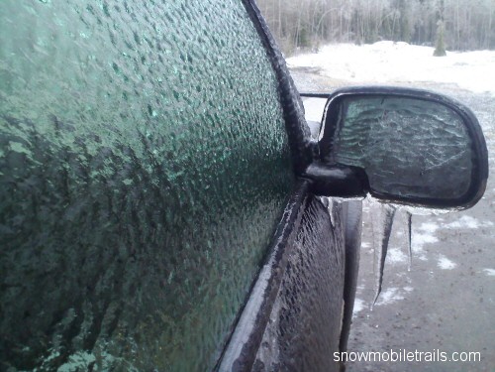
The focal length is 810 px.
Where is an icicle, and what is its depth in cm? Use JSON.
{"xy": [380, 241], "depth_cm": 131.5}
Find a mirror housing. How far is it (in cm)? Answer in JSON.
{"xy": [400, 148], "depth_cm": 113.8}
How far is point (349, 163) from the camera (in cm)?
115.5
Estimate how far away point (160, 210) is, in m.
0.768
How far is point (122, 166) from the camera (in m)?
0.740
